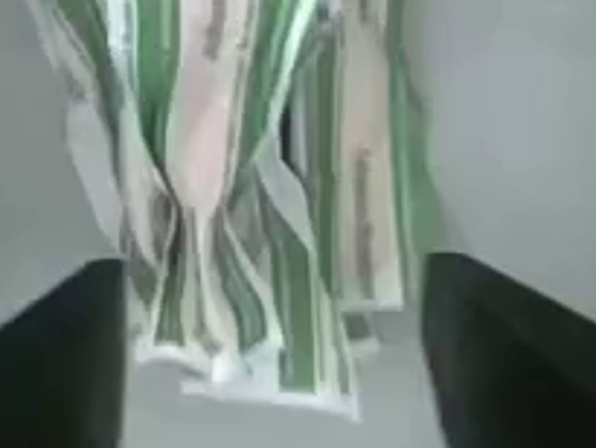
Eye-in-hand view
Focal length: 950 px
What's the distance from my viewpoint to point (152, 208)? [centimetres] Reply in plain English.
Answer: The estimated depth of point (152, 208) from the camera is 11.5 cm.
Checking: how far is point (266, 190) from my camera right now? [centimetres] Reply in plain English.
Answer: In this image, the depth of point (266, 190) is roughly 12.1 cm.
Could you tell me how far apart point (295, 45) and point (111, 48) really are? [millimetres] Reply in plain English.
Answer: The direct distance between point (295, 45) and point (111, 48) works out to 22 mm.
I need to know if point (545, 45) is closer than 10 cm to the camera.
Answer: no
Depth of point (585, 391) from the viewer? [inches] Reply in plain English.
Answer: From the viewpoint of this photo, point (585, 391) is 3.0 in away.
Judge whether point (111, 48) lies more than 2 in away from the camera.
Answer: yes
